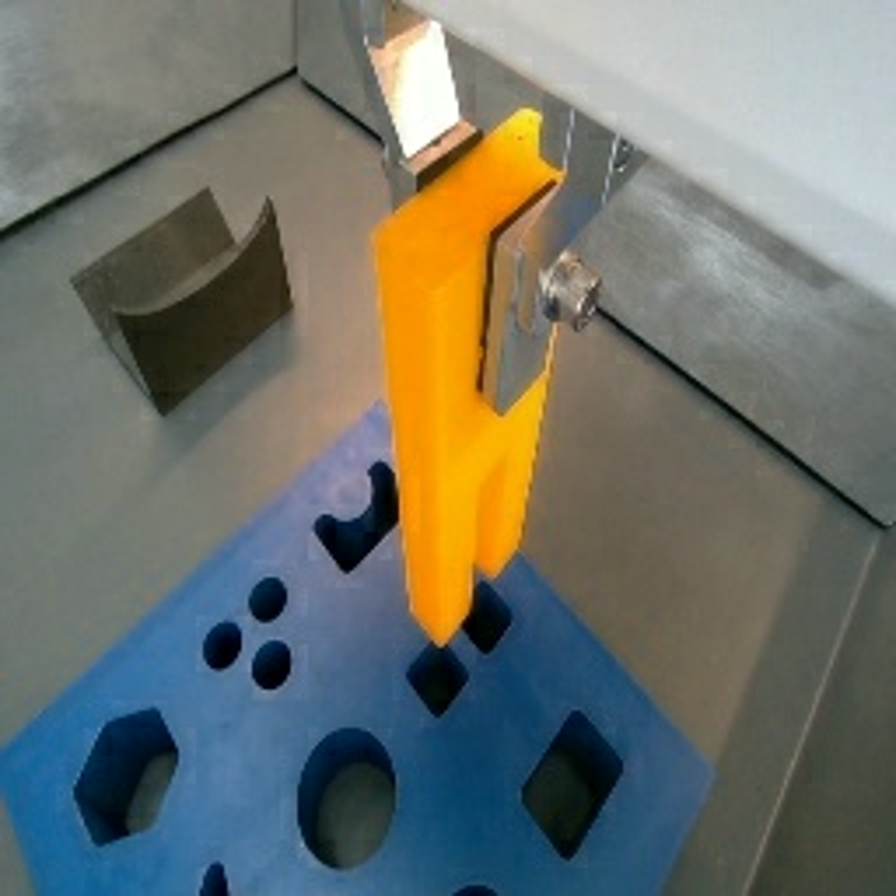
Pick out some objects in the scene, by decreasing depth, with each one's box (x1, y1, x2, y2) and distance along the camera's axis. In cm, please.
dark grey curved block: [74, 189, 290, 413], 35.9 cm
blue board with holes: [0, 410, 710, 896], 25.0 cm

